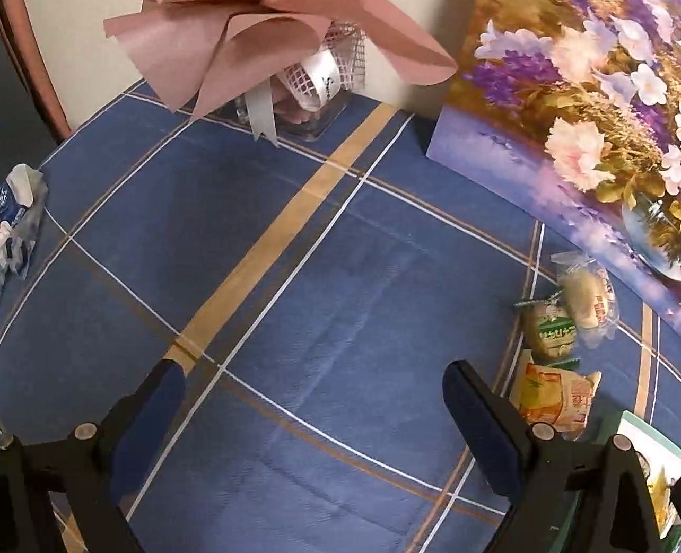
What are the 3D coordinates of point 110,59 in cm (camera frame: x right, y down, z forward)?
(-54.4, -53.1, 50.8)

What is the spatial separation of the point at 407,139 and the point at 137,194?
0.318 m

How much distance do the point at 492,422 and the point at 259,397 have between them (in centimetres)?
18.1

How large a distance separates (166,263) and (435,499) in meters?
0.295

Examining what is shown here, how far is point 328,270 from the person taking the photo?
0.892ft

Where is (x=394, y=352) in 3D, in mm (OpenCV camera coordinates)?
(42, 59, 244)

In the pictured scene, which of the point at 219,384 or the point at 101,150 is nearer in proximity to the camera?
the point at 219,384

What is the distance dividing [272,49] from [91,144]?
339 mm

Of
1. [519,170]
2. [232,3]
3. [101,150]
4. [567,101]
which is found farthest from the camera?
[101,150]

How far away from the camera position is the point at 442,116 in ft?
1.005

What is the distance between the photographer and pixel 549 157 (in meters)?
0.271

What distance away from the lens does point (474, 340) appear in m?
0.254

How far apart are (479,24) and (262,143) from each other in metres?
0.268

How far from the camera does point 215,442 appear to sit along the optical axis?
0.200 meters

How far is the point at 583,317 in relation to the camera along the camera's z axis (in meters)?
0.235

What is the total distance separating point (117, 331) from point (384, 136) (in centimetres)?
35.1

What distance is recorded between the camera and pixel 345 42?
0.225 meters

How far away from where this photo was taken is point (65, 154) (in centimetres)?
32.4

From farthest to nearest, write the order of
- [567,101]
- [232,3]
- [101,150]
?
1. [101,150]
2. [567,101]
3. [232,3]

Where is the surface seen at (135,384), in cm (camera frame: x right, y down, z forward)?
(-16.0, 8.7, 21.0)

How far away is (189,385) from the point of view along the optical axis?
0.217 metres

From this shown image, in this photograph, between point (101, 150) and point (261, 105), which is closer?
point (261, 105)

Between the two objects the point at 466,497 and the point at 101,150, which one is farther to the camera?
the point at 101,150
